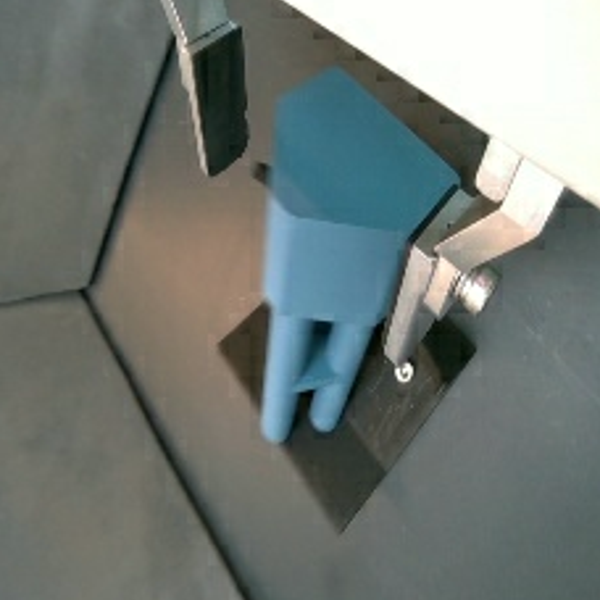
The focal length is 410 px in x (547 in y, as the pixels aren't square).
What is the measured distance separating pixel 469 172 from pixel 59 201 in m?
0.35

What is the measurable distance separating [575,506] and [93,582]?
13.17 inches

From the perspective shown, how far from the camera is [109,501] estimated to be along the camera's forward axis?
33.9cm

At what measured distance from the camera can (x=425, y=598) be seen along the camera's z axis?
24.9 centimetres

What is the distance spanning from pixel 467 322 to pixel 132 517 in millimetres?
285

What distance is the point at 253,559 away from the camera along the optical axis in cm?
31.8

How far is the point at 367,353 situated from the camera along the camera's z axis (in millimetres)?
254

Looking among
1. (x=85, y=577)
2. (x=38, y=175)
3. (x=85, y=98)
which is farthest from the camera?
(x=38, y=175)

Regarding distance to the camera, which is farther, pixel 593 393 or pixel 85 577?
pixel 85 577

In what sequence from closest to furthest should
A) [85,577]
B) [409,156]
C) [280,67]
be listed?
[409,156] → [280,67] → [85,577]

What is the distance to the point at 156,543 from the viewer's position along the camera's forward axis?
1.074ft

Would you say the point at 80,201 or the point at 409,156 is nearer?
the point at 409,156

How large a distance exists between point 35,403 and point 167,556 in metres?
0.17

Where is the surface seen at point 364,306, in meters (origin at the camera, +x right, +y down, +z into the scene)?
(0.024, 0.002, 0.154)

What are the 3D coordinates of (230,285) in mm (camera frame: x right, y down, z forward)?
(-54, -8, 317)

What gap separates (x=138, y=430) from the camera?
0.36 m

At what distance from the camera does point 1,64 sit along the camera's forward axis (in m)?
0.33

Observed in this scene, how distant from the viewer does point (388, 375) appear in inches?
9.75

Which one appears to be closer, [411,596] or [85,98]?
[411,596]

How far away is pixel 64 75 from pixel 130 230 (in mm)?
107

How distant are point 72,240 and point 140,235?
0.251 ft

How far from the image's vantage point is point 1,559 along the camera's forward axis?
1.053 ft

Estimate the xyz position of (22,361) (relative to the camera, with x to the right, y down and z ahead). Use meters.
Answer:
(-0.272, 0.045, 0.388)
